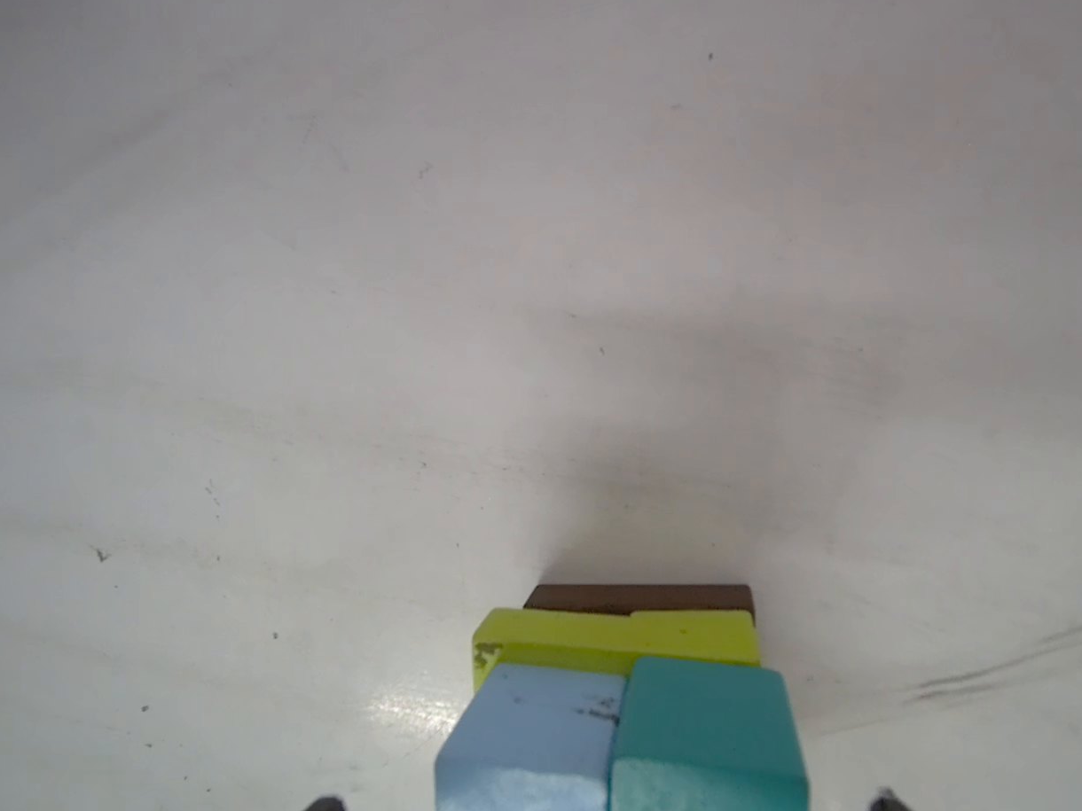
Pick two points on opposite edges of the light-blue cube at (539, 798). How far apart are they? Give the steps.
Actual size ~ 2.9 cm
Opposite edges: (435, 789), (607, 804)
Size in pixels = sqrt((607 - 435)**2 + (804 - 789)**2) = 173 px
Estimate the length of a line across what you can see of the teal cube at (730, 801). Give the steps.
Actual size ~ 3.0 cm
Opposite edges: (611, 789), (807, 810)
Size in pixels = sqrt((807 - 611)**2 + (810 - 789)**2) = 197 px
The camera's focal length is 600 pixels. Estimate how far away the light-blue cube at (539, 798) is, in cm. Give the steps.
Depth = focal length * actual size / size in pixels = 600 * 2.9 / 173 = 10.1 cm
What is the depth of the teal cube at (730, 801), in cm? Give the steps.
Depth = focal length * actual size / size in pixels = 600 * 3.0 / 197 = 9.1 cm
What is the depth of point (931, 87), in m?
0.128
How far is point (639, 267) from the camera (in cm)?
14.6
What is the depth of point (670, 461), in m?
0.156
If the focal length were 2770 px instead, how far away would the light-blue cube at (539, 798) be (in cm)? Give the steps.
Depth = focal length * actual size / size in pixels = 2770 * 2.9 / 173 = 46.4 cm
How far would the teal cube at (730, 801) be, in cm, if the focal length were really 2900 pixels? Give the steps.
Depth = focal length * actual size / size in pixels = 2900 * 3.0 / 197 = 44.2 cm
